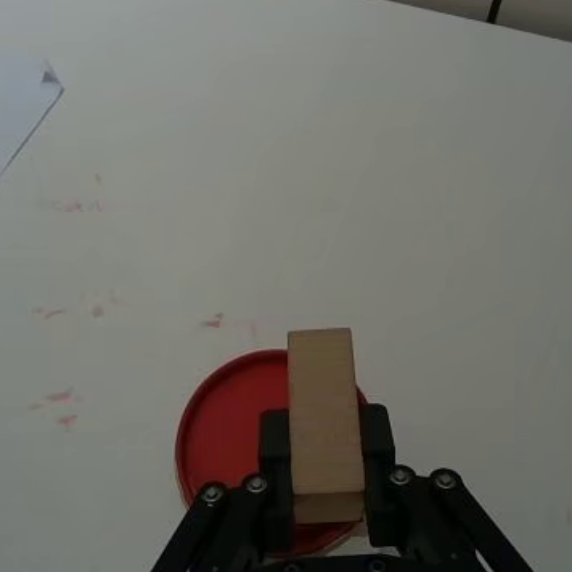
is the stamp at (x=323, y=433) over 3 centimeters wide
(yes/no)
no
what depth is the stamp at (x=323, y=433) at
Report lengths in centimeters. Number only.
15.9
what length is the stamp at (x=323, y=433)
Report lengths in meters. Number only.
0.049
